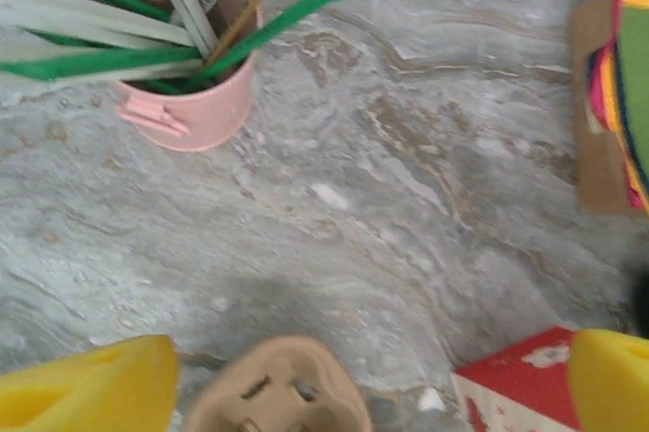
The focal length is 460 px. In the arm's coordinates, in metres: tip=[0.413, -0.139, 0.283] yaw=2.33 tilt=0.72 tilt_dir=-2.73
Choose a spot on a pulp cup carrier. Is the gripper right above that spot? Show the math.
Pulp cup carrier: pixel (276, 407)
Spot straight below the gripper: (267, 309)
Offset right in the image ≈ 0.008 m
Offset up in the image ≈ -0.067 m
Image right, in the arm's axes = (cos(yaw), sin(yaw)) = (cos(2.33), sin(2.33)) = (-0.688, 0.725)
Image up, in the arm's axes = (-sin(yaw), cos(yaw)) = (-0.725, -0.688)
Move = offset right · image right + offset up · image up = 0.008 · (-0.688, 0.725) + (-0.067) · (-0.725, -0.688) = (0.043, 0.052) m
Target = tip + move = (0.413, -0.139) + (0.043, 0.052) = (0.456, -0.087) m
Length of the move = √(0.043² + 0.052²) = 0.067 m
Lined up (within 0.02 m)? 0.067 ≥ 0.02, so no
